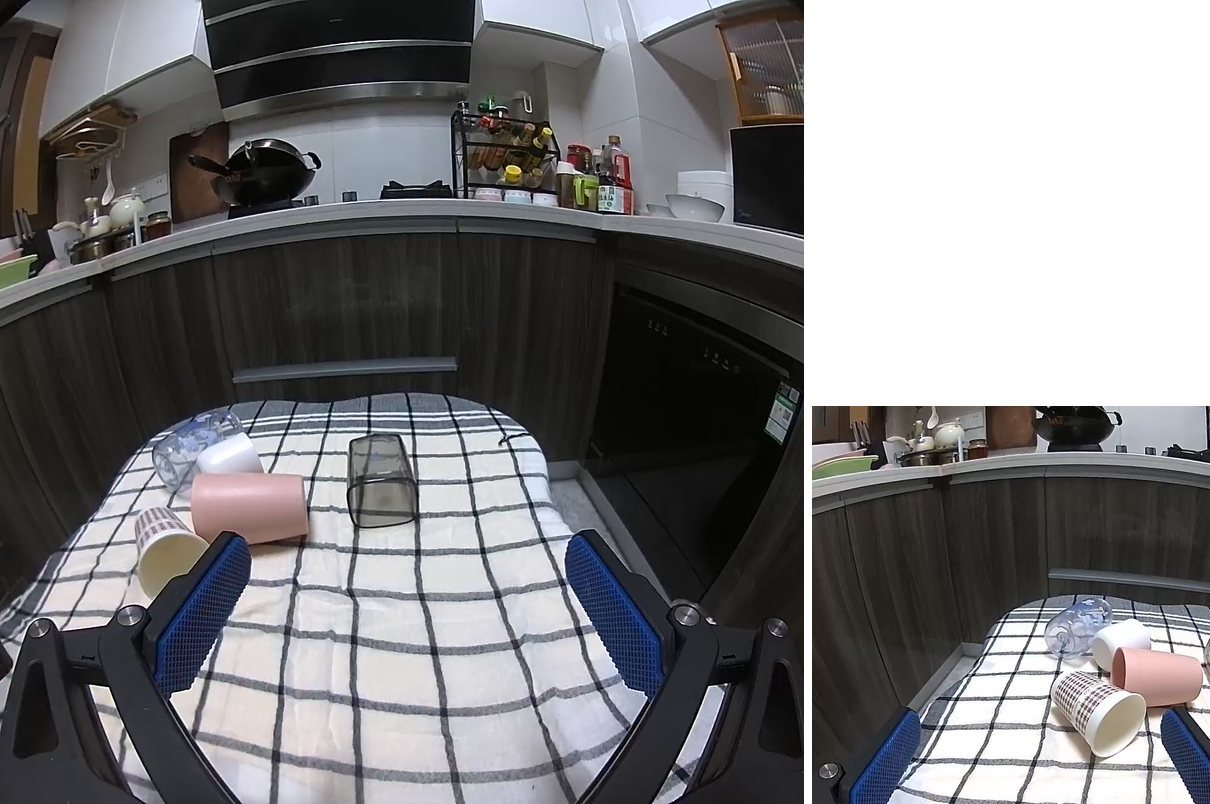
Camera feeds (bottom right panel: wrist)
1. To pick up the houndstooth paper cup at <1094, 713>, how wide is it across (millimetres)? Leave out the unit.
59
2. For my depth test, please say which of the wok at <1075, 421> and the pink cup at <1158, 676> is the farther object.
wok
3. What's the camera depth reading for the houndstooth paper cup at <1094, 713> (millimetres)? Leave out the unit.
256
